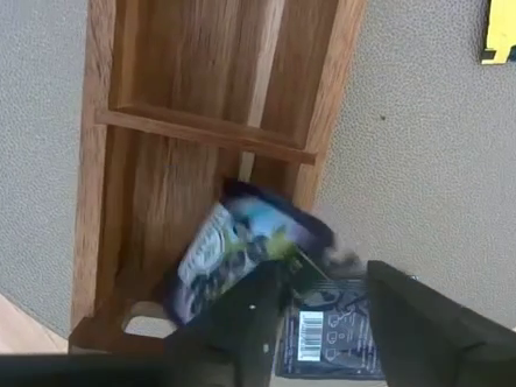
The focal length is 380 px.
<question>If this photo were cut into a left photo and a right photo, which one, left or right, would the wooden tray at (154, 128) mostly fit into?</question>
<answer>Left</answer>
<question>If the wooden tray at (154, 128) were pushed to the left in the image, would it end up nearer the photo's centre?</question>
<answer>No</answer>
